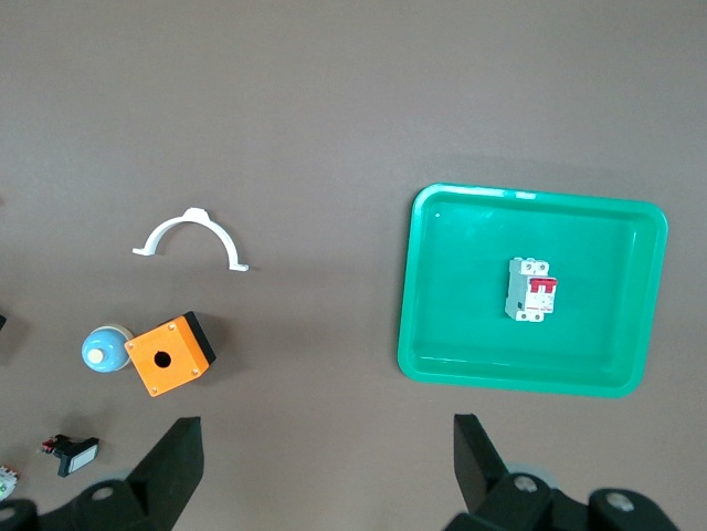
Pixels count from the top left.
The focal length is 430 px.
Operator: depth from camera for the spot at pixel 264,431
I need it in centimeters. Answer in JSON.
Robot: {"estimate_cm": 61.0}
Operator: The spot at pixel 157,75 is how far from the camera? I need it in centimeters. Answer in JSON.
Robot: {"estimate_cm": 55.1}
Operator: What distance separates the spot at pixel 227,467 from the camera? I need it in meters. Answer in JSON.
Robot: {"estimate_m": 0.616}
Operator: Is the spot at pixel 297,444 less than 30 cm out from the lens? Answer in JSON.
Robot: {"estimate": false}
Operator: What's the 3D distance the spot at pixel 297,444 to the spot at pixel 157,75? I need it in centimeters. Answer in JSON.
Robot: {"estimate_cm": 53.5}
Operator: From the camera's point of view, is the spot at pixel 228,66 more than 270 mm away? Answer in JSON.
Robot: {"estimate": true}
